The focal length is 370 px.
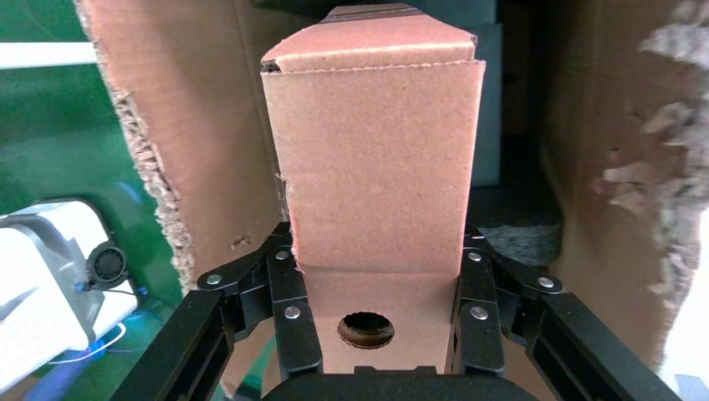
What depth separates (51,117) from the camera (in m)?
1.345

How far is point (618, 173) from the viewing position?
0.224m

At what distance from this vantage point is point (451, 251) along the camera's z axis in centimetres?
11.4

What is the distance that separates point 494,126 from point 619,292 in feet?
0.749

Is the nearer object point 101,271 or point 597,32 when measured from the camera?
point 597,32

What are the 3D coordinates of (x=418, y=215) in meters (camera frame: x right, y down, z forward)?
(0.019, 0.003, 0.109)

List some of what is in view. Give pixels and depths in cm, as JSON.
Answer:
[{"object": "small box", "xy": [376, 167], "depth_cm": 10.2}]

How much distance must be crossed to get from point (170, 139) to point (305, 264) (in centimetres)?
19.0

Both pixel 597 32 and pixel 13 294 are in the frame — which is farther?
pixel 13 294

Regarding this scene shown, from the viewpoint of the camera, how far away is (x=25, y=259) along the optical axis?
1337mm

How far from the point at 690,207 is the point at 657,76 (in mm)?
67

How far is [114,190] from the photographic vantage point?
1452mm

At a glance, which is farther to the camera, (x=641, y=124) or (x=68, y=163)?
(x=68, y=163)

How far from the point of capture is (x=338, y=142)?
9.9cm

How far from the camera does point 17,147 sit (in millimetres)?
1480

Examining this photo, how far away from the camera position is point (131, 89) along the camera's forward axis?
226 mm

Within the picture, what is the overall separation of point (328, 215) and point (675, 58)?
177mm

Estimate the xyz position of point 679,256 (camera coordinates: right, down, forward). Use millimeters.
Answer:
(153, 24, 170)
